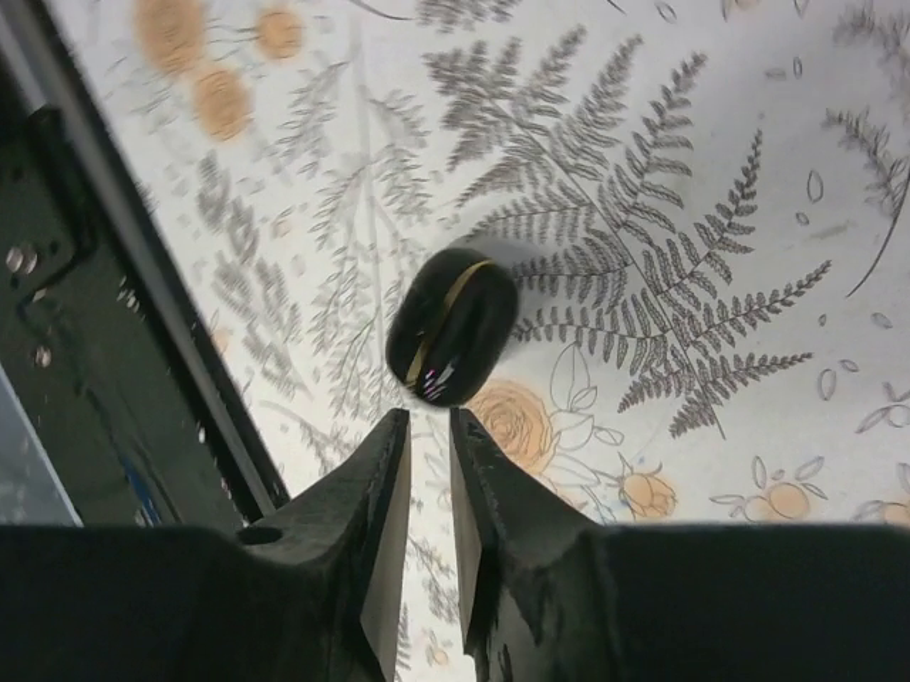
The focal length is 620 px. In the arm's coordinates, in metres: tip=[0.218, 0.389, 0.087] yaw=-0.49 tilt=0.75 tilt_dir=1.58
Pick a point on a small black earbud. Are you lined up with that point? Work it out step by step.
Small black earbud: at (458, 313)
Spot straight below the gripper: (525, 348)
Gap right in the image ≈ -0.012 m
Gap up in the image ≈ 0.018 m
Image right, in the arm's axes = (cos(yaw), sin(yaw)) = (cos(-0.49), sin(-0.49)) = (0.882, -0.471)
Image up, in the arm's axes = (-sin(yaw), cos(yaw)) = (0.471, 0.882)
Move = gap right · image right + gap up · image up = -0.012 · (0.882, -0.471) + 0.018 · (0.471, 0.882) = (-0.002, 0.022) m
New position = tip + move = (0.218, 0.389) + (-0.002, 0.022) = (0.216, 0.411) m
Length of the move = √((-0.002)² + 0.022²) = 0.022 m
Lined up (within 0.02 m)? 0.022 ≥ 0.02, so no
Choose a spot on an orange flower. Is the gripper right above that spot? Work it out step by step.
Orange flower: at (164, 53)
Spot straight below the gripper: (525, 348)
Gap right in the image ≈ -0.160 m
Gap up in the image ≈ 0.114 m
Image right, in the arm's axes = (cos(yaw), sin(yaw)) = (cos(-0.49), sin(-0.49)) = (0.882, -0.471)
Image up, in the arm's axes = (-sin(yaw), cos(yaw)) = (0.471, 0.882)
Move = gap right · image right + gap up · image up = -0.160 · (0.882, -0.471) + 0.114 · (0.471, 0.882) = (-0.087, 0.176) m
New position = tip + move = (0.218, 0.389) + (-0.087, 0.176) = (0.131, 0.565) m
Length of the move = √((-0.087)² + 0.176²) = 0.196 m
Lined up (within 0.02 m)? 0.196 ≥ 0.02, so no
